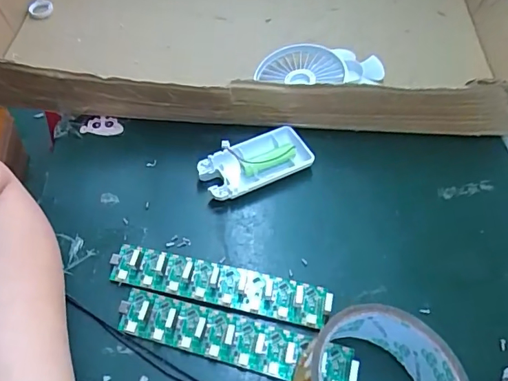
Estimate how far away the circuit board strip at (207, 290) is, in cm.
33.5
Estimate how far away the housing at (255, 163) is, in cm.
40.1
